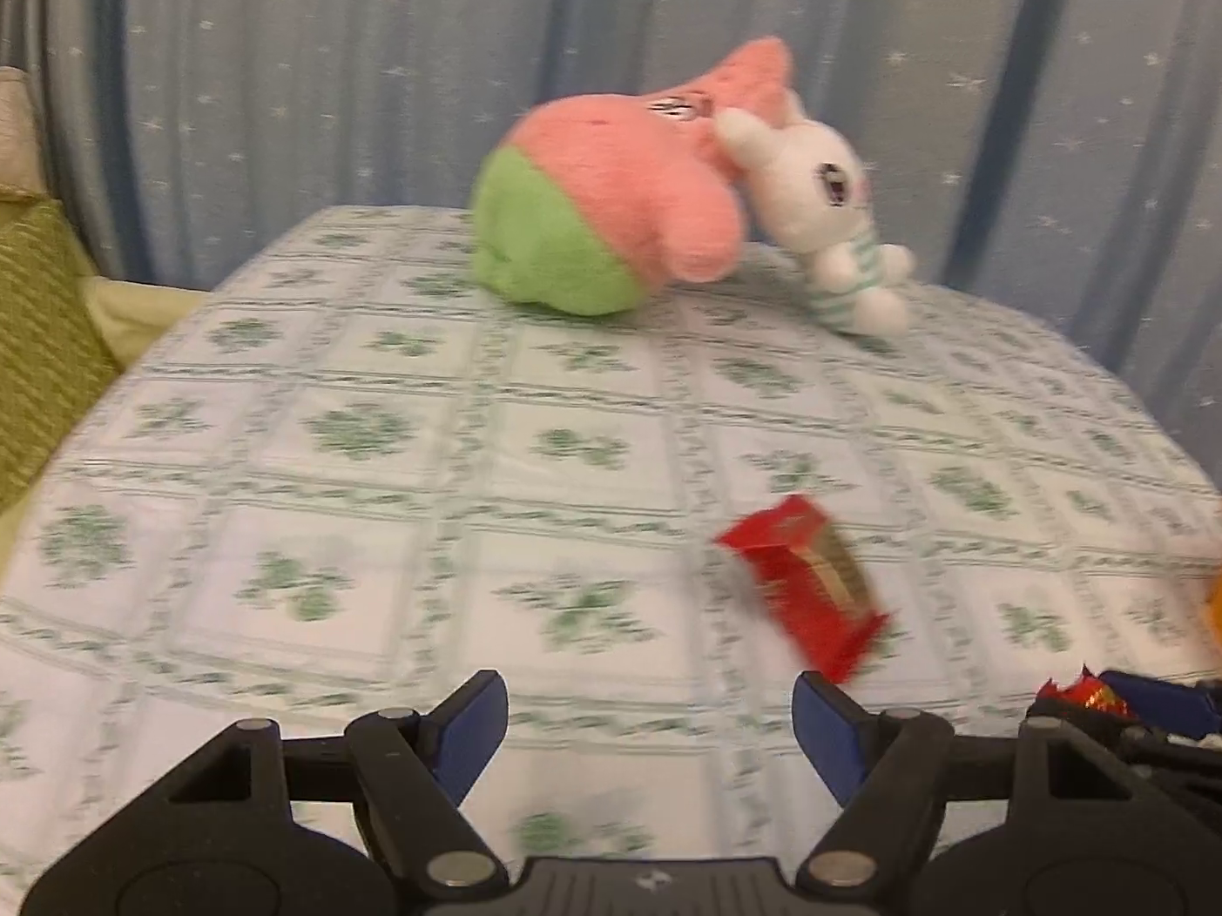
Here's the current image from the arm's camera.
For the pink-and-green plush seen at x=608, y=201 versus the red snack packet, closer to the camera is the red snack packet.
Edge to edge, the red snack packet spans 3.8 cm.
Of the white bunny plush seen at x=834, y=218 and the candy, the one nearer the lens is the candy.
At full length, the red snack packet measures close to 6.6 cm.
